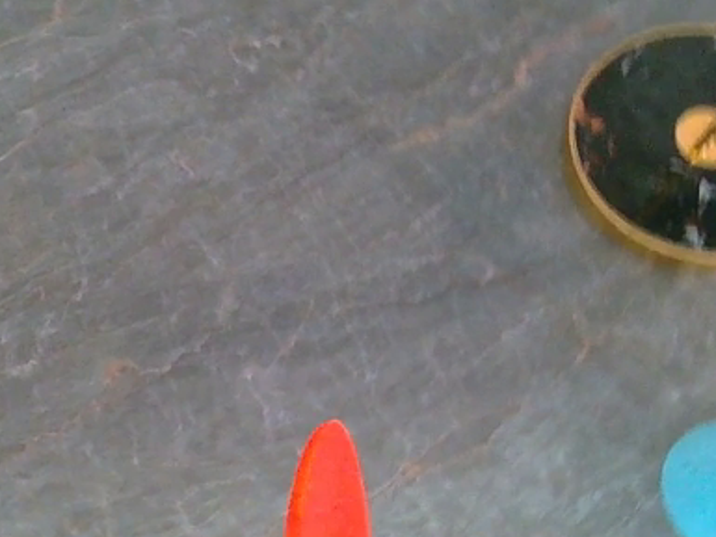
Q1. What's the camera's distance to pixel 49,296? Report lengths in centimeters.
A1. approx. 43.7 cm

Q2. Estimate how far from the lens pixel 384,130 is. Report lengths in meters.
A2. approx. 0.481 m

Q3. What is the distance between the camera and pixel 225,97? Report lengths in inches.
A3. approx. 19.4 in

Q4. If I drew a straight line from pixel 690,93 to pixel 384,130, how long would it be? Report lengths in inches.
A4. approx. 7.2 in

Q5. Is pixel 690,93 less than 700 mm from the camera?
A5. yes

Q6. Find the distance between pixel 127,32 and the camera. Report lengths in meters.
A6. approx. 0.514 m

